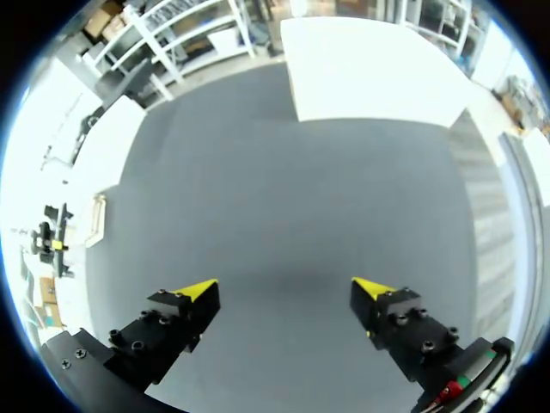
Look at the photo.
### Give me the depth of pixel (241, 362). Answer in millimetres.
221 mm

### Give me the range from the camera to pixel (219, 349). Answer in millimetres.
233 mm

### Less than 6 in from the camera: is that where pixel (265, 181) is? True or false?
false

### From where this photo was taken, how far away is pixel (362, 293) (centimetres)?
9.5 cm

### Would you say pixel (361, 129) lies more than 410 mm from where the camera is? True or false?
false

